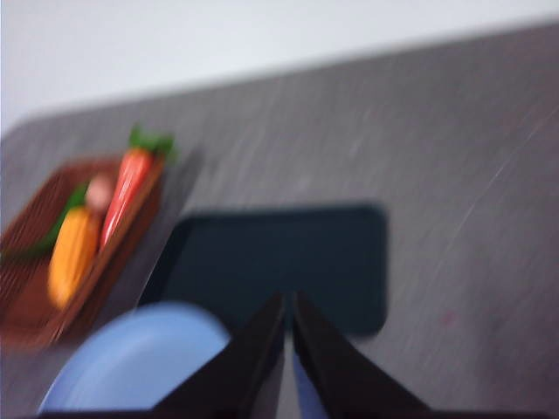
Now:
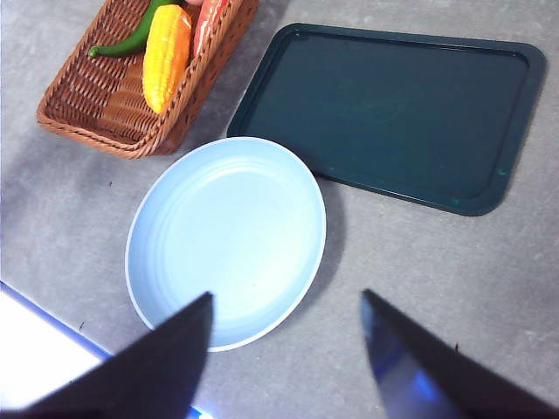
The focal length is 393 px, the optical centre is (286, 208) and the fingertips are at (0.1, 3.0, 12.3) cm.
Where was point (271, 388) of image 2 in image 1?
out of view
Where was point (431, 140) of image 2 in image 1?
[319, 282]
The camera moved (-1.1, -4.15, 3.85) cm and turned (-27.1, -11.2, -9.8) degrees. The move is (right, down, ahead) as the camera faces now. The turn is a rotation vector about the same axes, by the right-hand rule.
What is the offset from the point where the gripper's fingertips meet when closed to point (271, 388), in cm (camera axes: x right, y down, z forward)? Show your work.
Same point in image 1: out of view, so can't triangulate
Depth by eye ≈ 31.0 cm
Right of the camera = (x - centre x) · depth / focal length = (271 - 286) · 31.0 / 393 = -1.2 cm
Down from the camera = (y - centre y) · depth / focal length = (388 - 208) · 31.0 / 393 = 14.2 cm
From the fingertips = (right, down, depth) - fingertips = (-1.2, 14.2, 31.0) - (0.1, 3.0, 12.3) = (-1.3, 11.2, 18.7) cm
Is that point where the fingertips would close? no
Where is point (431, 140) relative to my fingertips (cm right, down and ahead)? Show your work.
Same point in image 1: (319, 282)
Lens distortion: small
Corrected for the turn = (319, 282) rotated by (27.1, 11.2, 9.8) degrees = (404, 104)
Disparity in y = 104 - 140 = -36 px
Pixels from centre = 104 - 208 = -104 px
Depth = (focal length · move down - pixels from centre · move ahead) / disparity = (393 · (-4.15) - (-104) · 3.85) / (-36) = (-1630.95 - (-400.4)) / (-36) = -1230.55 / (-36) = 34.2 cm
Right of the camera ≈ 12.5 cm
Down from the camera ≈ -5.8 cm
From the fingertips = (right, down, depth) - fingertips = (12.5, -5.8, 34.2) - (0.1, 3.0, 12.3) = (12.4, -8.8, 21.9) cm
Is that point where the fingertips would close? no
